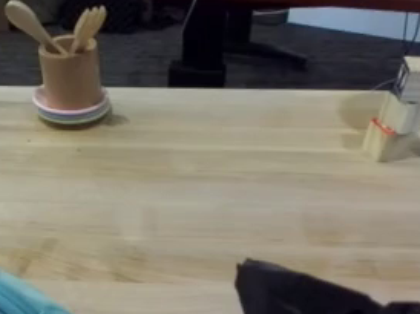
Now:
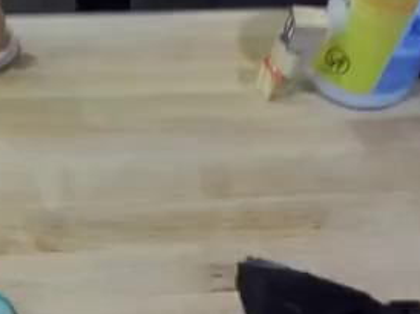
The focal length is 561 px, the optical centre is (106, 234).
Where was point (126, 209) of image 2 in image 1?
[216, 248]
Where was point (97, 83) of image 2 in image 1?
[188, 140]
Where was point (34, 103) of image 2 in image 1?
[121, 152]
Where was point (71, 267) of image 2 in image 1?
[149, 298]
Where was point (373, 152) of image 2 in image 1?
out of view
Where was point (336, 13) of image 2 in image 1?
out of view
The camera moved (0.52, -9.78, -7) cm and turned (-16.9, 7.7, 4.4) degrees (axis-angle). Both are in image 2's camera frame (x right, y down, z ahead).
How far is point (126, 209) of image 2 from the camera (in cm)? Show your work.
In image 1: (216, 248)
Lens distortion: small
Without the rotation = (216, 248) rotated by (16.9, -7.7, -4.4) degrees = (136, 74)
Parallax in y = 74 − 209 = -135 px
Pixels from centre = 74 − 234 = -160 px
Depth = (focal length × move down − pixels from centre × move ahead) ÷ parallax = (561 × (-9.78) − (-160) × (-7)) ÷ (-135) = (-5486.58 − 1120) ÷ (-135) = -6606.58 ÷ (-135) = 48.9 cm
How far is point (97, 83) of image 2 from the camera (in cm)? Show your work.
In image 1: (188, 140)
Lens distortion: small
Without the rotation = (188, 140) rotated by (16.9, -7.7, -4.4) degrees = (101, -47)
Parallax in y = -47 − 83 = -130 px
Pixels from centre = -47 − 234 = -281 px
Depth = (focal length × move down − pixels from centre × move ahead) ÷ parallax = (561 × (-9.78) − (-281) × (-7)) ÷ (-130) = (-5486.58 − 1967) ÷ (-130) = -7453.58 ÷ (-130) = 57.3 cm
